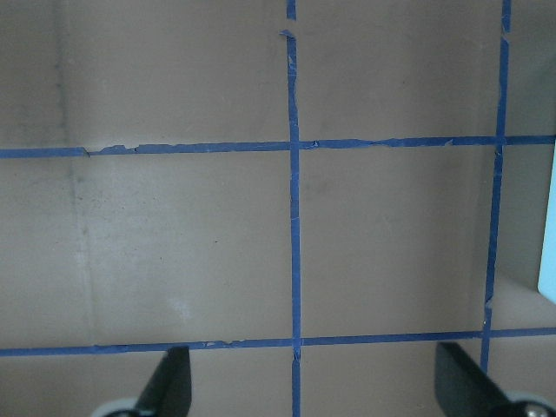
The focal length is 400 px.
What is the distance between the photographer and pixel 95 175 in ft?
1.496

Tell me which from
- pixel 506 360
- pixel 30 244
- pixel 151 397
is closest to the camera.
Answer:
pixel 151 397

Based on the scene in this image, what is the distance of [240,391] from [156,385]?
43.3 centimetres

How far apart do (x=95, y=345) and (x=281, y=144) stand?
1.094 feet

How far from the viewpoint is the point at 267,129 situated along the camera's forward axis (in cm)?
45.5

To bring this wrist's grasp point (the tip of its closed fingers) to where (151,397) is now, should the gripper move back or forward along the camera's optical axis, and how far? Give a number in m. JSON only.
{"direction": "back", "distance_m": 0.048}

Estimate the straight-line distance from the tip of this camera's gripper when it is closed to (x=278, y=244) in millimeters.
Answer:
319

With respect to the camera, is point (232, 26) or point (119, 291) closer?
point (232, 26)

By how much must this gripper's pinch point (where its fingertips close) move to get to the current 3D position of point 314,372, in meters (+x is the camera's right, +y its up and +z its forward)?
(0.028, -0.151, 0.348)

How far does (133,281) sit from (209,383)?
16.2cm

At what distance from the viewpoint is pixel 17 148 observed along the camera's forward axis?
0.448 meters

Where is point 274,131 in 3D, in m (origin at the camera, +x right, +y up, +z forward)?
(-0.010, 0.084, 0.455)

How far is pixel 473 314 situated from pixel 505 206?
141 mm

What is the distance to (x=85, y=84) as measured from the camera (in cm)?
43.9

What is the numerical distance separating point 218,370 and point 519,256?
0.398 metres

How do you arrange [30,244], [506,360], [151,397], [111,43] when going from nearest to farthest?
[151,397] < [111,43] < [30,244] < [506,360]

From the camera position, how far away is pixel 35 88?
0.438 metres

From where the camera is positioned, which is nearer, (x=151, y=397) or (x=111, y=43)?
(x=151, y=397)

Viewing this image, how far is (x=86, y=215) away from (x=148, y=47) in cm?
20.2

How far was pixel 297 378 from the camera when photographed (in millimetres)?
509

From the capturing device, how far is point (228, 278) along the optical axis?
483 millimetres

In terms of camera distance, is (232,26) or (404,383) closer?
(232,26)

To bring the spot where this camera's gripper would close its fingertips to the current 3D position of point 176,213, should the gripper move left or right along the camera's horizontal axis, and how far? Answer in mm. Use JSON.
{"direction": "left", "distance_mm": 135}

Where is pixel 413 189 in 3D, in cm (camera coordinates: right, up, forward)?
(15.3, 1.9, 47.2)

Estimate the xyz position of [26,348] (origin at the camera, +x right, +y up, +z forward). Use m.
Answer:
(-0.314, -0.175, 0.489)

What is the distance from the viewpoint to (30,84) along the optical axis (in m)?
0.437

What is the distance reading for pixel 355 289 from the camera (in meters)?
0.491
